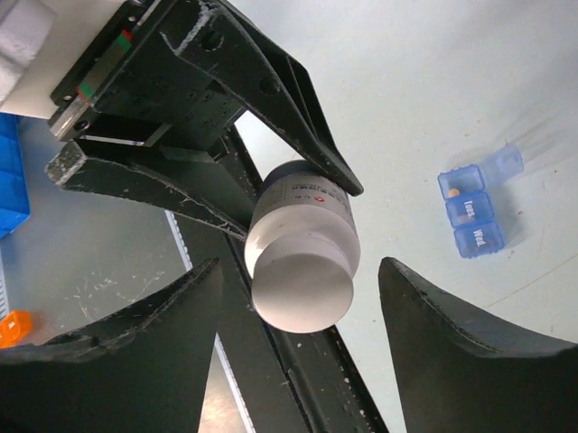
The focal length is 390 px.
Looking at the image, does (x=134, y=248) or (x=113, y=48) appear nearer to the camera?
(x=113, y=48)

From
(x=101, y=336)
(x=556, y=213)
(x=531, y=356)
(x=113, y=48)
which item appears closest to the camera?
(x=531, y=356)

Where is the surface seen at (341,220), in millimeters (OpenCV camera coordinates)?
(22, 2, 159)

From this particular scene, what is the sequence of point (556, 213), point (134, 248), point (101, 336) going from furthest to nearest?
1. point (134, 248)
2. point (556, 213)
3. point (101, 336)

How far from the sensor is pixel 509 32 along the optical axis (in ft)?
1.304

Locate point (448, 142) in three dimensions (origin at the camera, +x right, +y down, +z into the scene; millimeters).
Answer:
(166, -78, 399)

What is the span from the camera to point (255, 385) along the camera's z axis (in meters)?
0.422

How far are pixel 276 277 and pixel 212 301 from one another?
0.97 inches

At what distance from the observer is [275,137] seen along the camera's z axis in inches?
19.32

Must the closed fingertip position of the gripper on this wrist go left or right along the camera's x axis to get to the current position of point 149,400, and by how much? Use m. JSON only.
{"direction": "left", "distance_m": 0.033}

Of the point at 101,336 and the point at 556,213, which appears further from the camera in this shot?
the point at 556,213

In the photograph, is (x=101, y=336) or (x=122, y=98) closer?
(x=101, y=336)

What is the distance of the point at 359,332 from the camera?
394mm

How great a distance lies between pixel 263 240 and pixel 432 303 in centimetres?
8.1

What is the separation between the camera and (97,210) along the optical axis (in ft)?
1.958

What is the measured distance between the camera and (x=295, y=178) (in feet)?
0.607

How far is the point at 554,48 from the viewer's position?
375mm

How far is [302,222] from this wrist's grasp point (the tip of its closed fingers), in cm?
1.6

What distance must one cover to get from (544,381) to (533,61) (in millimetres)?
433

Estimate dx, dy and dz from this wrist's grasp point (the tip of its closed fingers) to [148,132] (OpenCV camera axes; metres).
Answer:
(-0.071, -0.058, 0.036)

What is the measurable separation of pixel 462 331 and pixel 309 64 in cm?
47.4

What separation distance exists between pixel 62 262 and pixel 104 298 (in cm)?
11.4

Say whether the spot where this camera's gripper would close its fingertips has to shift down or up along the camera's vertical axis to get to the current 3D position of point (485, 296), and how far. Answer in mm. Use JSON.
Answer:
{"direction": "down", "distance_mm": 56}

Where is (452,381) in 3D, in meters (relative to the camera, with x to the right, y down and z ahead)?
(0.033, 0.033, 0.076)

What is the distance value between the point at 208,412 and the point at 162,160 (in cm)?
36.0

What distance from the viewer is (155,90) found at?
0.520 ft

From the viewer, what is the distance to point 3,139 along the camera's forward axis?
0.691 meters
